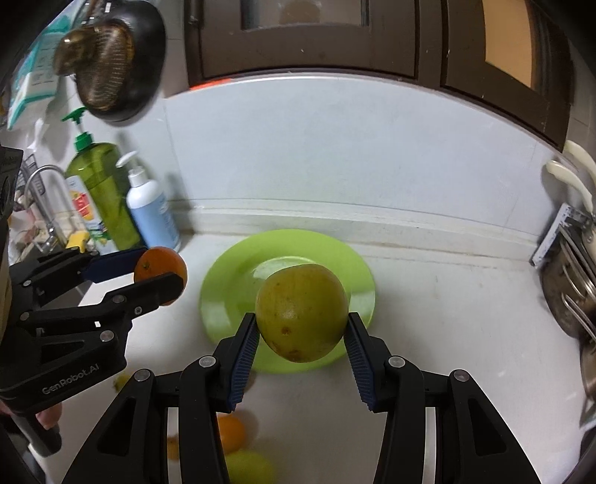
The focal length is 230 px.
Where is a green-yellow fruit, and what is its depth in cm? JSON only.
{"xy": [301, 301], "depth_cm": 8.5}
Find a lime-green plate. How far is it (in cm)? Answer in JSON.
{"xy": [232, 283], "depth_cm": 29.8}
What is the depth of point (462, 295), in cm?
27.9
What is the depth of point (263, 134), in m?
0.277
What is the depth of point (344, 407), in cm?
19.0
